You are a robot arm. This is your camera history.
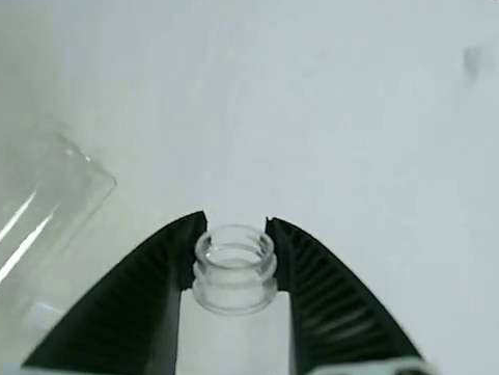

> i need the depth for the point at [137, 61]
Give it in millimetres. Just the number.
269
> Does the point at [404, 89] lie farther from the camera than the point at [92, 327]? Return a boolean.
True
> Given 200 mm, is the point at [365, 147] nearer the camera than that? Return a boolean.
False
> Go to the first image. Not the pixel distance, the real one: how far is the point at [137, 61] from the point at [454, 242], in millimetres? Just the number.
240
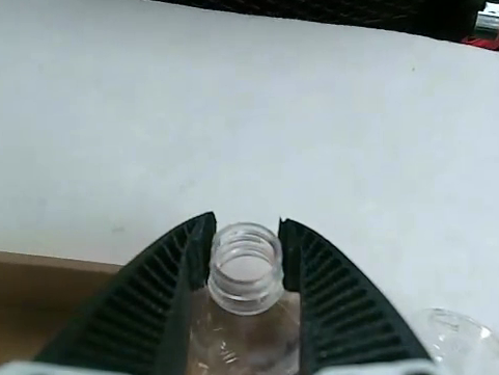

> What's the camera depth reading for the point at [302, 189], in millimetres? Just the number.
271
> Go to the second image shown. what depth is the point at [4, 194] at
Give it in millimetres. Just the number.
268
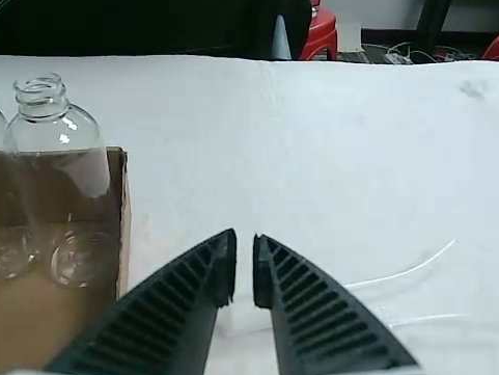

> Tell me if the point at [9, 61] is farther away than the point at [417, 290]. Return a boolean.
True
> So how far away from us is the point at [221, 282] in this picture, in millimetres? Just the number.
129
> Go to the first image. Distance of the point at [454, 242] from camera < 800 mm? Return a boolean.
True
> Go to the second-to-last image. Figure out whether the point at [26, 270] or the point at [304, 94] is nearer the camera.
point at [26, 270]
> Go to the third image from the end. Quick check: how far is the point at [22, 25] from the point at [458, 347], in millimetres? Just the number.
332
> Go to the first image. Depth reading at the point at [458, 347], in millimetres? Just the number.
314
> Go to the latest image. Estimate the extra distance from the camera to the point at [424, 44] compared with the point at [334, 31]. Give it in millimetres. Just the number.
615
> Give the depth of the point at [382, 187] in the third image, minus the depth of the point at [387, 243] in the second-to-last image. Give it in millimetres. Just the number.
82
